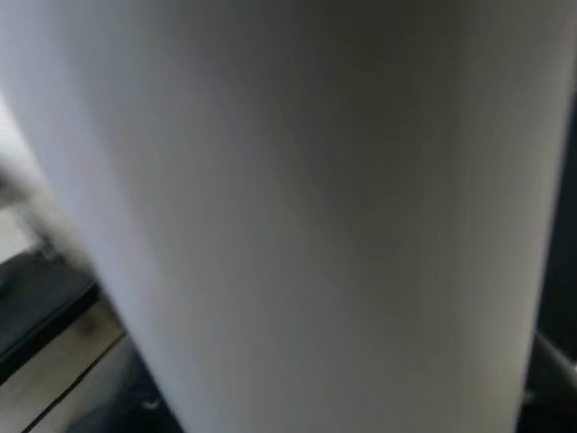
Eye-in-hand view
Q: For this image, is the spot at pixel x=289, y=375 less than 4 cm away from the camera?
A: No
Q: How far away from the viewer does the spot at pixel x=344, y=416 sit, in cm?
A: Seen from the camera, the spot at pixel x=344, y=416 lies at a depth of 6.4 cm.
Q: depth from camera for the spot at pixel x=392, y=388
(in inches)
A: The estimated depth of the spot at pixel x=392, y=388 from the camera is 2.4 in.
